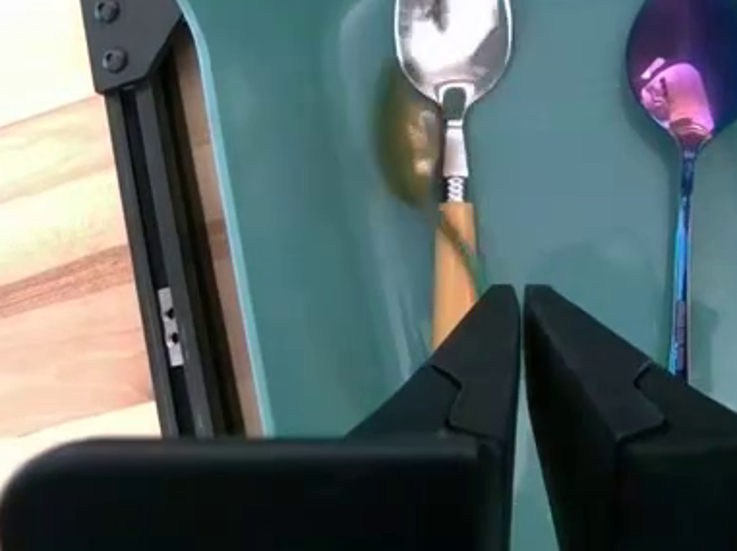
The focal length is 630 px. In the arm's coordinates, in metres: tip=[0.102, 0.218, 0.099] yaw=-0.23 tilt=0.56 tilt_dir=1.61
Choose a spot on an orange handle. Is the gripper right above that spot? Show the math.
Orange handle: pixel (451, 273)
Going straight down, the gripper lands at: (545, 323)
Error right in the image ≈ -0.030 m
Error up in the image ≈ 0.015 m
Image right, in the arm's axes = (cos(yaw), sin(yaw)) = (cos(-0.23), sin(-0.23)) = (0.974, -0.228)
Image up, in the arm's axes = (-sin(yaw), cos(yaw)) = (0.228, 0.974)
Move = error right × image right + error up × image up = -0.030 × (0.974, -0.228) + 0.015 × (0.228, 0.974) = (-0.026, 0.021) m
New position = tip + move = (0.102, 0.218) + (-0.026, 0.021) = (0.076, 0.239) m
Length of the move = √((-0.026)² + 0.021²) = 0.033 m
Lined up (within 0.02 m)? 0.033 ≥ 0.02, so no
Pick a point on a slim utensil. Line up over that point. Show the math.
Slim utensil: pixel (693, 47)
Going straight down, the gripper lands at: (545, 323)
Error right in the image ≈ 0.051 m
Error up in the image ≈ 0.089 m
Image right, in the arm's axes = (cos(yaw), sin(yaw)) = (cos(-0.23), sin(-0.23)) = (0.974, -0.228)
Image up, in the arm's axes = (-sin(yaw), cos(yaw)) = (0.228, 0.974)
Move = error right × image right + error up × image up = 0.051 × (0.974, -0.228) + 0.089 × (0.228, 0.974) = (0.070, 0.075) m
New position = tip + move = (0.102, 0.218) + (0.070, 0.075) = (0.172, 0.293) m
Length of the move = √(0.070² + 0.075²) = 0.103 m
Lined up before the move (within 0.02 m)? 0.103 ≥ 0.02, so no
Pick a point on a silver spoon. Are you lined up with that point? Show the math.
Silver spoon: pixel (451, 2)
Going straight down, the gripper lands at: (545, 323)
Error right in the image ≈ -0.030 m
Error up in the image ≈ 0.110 m
Image right, in the arm's axes = (cos(yaw), sin(yaw)) = (cos(-0.23), sin(-0.23)) = (0.974, -0.228)
Image up, in the arm's axes = (-sin(yaw), cos(yaw)) = (0.228, 0.974)
Move = error right × image right + error up × image up = -0.030 × (0.974, -0.228) + 0.110 × (0.228, 0.974) = (-0.004, 0.114) m
New position = tip + move = (0.102, 0.218) + (-0.004, 0.114) = (0.098, 0.332) m
Length of the move = √((-0.004)² + 0.114²) = 0.114 m
Lined up (within 0.02 m)? 0.114 ≥ 0.02, so no
